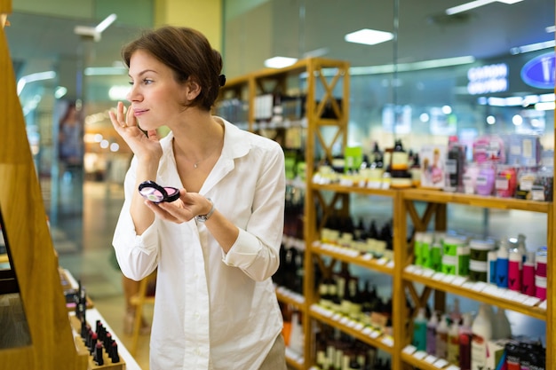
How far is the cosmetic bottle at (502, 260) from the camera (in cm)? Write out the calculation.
Edge pixels: (502, 239), (501, 287)
True span ~ 23.7 cm
Span in pixels = sqrt((502 - 501)**2 + (287 - 239)**2) = 48 px
Focal length ~ 550 px
Distance from the camera = focal length * true span / span in pixels = 550 * 23.7 / 48 = 271.6 cm
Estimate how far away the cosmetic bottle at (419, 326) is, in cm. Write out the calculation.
Edge pixels: (421, 308), (419, 350)
True span ~ 24.9 cm
Span in pixels = sqrt((421 - 419)**2 + (350 - 308)**2) = 42 px
Distance from the camera = focal length * true span / span in pixels = 550 * 24.9 / 42 = 326.1 cm
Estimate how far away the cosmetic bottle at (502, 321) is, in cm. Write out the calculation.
Edge pixels: (501, 308), (501, 339)
True span ~ 16.2 cm
Span in pixels = 339 - 308 = 31 px
Distance from the camera = focal length * true span / span in pixels = 550 * 16.2 / 31 = 287.4 cm
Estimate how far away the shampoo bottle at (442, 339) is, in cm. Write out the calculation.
Edge pixels: (443, 314), (440, 358)
True span ~ 24.5 cm
Span in pixels = sqrt((443 - 440)**2 + (358 - 314)**2) = 44 px
Distance from the camera = focal length * true span / span in pixels = 550 * 24.5 / 44 = 306.2 cm
